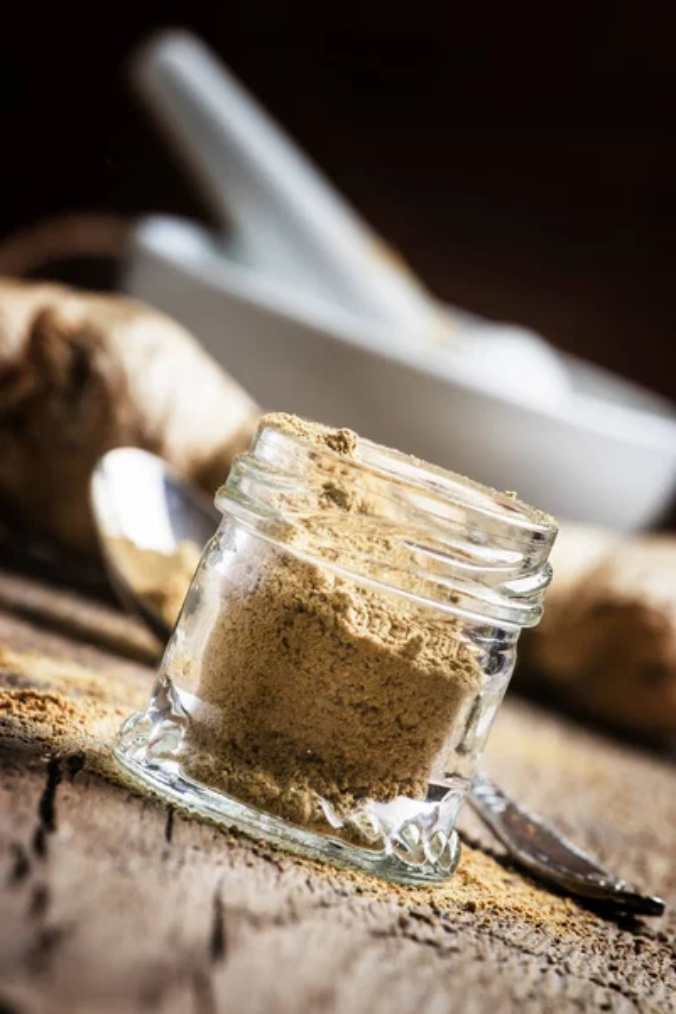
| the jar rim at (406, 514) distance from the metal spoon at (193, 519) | 11.3 centimetres. |
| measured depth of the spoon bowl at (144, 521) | 34.6 centimetres. |
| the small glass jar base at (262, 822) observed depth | 24.0 centimetres. |
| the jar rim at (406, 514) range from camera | 24.5 centimetres. |
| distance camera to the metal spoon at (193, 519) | 35.2 centimetres. |
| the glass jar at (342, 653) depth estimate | 24.3 centimetres. |
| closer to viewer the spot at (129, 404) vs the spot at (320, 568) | The spot at (320, 568). |
